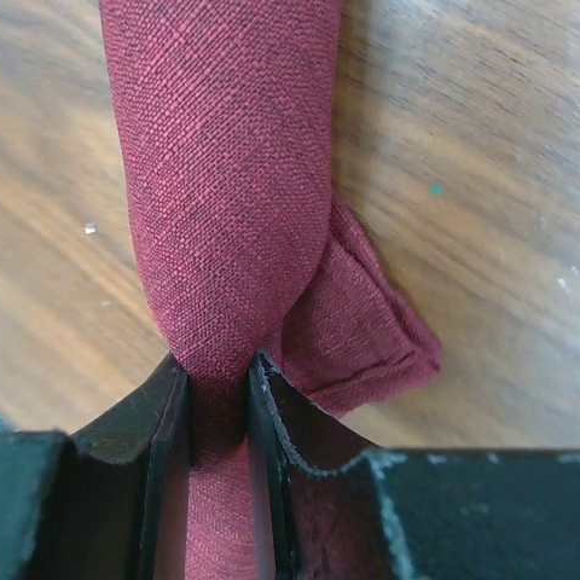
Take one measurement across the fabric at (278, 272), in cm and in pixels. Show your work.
True size ≈ 6.0 cm
Opposite edges: (147, 294), (376, 257)
Size in pixels = √((376 - 147)² + (294 - 257)²) = 232 px
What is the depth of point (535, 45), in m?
0.095
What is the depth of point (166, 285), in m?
0.114
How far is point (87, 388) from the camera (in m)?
0.219
